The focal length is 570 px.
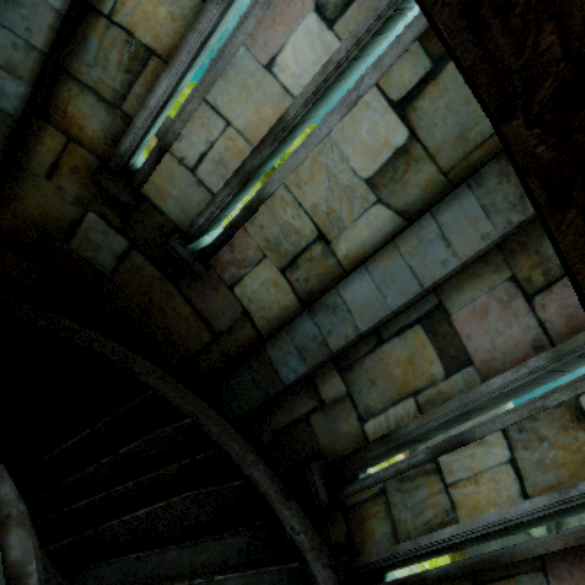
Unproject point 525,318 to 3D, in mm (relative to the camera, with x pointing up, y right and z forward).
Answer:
(-191, 1695, 3928)

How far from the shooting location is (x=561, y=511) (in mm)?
3601

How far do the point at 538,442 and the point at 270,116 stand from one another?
3.29 meters

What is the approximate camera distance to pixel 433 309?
4.45 meters

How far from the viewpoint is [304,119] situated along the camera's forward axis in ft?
16.2

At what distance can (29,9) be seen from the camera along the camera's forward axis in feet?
15.4

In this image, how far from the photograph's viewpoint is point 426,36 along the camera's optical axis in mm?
4030

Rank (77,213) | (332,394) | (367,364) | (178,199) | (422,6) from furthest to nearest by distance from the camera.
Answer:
(77,213) → (178,199) → (332,394) → (367,364) → (422,6)

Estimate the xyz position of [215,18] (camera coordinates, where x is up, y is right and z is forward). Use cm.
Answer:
(202, -54, 459)

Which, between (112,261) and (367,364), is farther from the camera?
(112,261)

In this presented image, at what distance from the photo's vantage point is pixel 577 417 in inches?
141

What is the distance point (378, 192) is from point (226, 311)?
7.14 feet

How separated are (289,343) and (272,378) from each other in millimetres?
480

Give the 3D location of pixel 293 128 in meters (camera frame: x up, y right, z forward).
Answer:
(1.33, 0.04, 4.89)

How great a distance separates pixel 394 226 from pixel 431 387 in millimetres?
1345

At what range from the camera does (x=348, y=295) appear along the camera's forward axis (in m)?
4.90

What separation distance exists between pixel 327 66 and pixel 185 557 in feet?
13.3

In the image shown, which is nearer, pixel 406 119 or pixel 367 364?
pixel 406 119

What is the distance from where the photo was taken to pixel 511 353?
4.00 metres

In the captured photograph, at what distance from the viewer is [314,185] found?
4905 mm

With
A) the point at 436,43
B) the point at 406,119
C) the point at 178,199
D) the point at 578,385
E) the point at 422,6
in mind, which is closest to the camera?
the point at 422,6

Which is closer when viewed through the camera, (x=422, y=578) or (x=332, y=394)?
(x=422, y=578)

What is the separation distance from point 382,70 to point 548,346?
2.31 m
